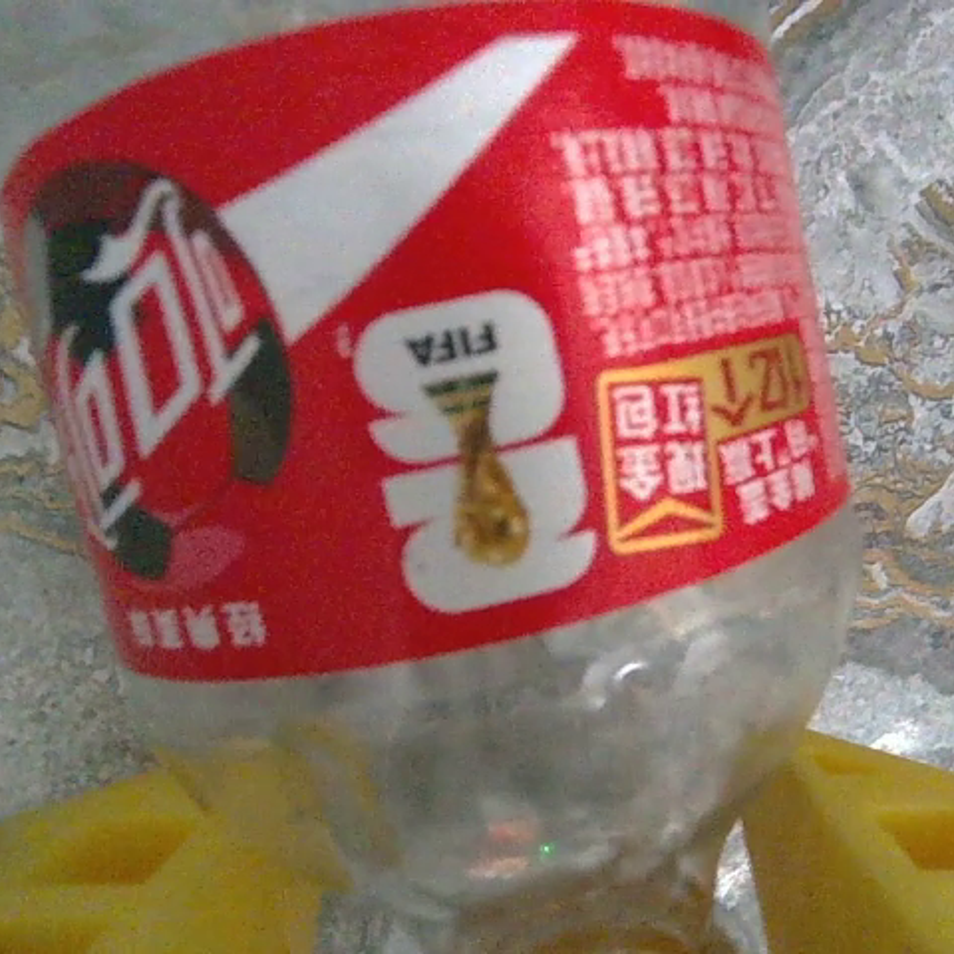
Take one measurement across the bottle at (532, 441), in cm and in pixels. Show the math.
Physical size ≈ 6.6 cm
Edge pixels: (83, 517), (832, 391)
Size in pixels = √((832 - 83)² + (517 - 391)²) = 760 px
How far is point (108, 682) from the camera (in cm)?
8.9
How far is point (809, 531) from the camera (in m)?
0.067
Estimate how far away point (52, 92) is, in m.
0.086
